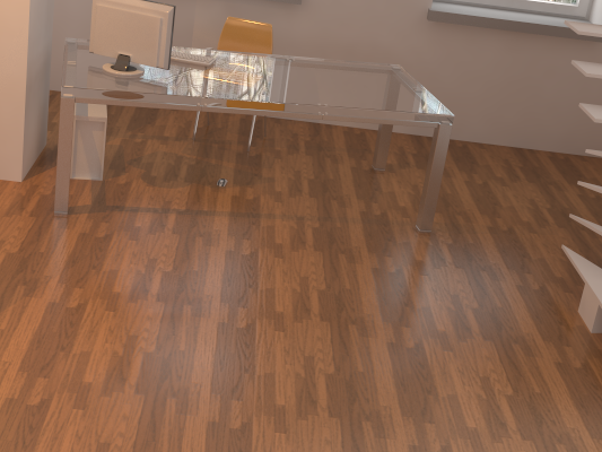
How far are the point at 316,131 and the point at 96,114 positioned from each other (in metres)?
2.13

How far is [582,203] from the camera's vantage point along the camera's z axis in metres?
6.96

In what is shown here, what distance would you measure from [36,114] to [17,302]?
1841mm

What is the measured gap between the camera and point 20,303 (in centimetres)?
463

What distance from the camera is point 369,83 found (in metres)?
6.23

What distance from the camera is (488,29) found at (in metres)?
7.58

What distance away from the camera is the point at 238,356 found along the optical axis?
4486 millimetres

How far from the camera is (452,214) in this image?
6.44 metres

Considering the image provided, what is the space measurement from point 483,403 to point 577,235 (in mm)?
2301

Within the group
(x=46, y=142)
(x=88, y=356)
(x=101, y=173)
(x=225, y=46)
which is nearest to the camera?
(x=88, y=356)

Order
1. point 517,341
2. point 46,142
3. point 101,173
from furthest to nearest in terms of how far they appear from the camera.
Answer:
point 46,142 > point 101,173 > point 517,341

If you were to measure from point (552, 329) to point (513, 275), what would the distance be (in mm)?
597

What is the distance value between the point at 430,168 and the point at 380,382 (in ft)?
6.03

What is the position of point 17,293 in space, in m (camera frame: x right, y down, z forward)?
(-1.34, 0.32, 4.71)

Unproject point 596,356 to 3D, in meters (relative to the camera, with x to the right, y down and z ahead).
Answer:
(1.43, 0.63, 4.98)

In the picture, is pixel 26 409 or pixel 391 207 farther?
pixel 391 207

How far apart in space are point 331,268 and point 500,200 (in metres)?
1.83

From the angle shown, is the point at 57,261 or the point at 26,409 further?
the point at 57,261

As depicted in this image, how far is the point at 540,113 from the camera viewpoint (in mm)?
7853

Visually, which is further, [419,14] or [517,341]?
[419,14]

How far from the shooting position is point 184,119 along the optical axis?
24.5 feet

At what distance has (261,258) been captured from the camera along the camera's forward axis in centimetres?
544

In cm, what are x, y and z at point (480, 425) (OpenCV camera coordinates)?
(74, 83, 428)
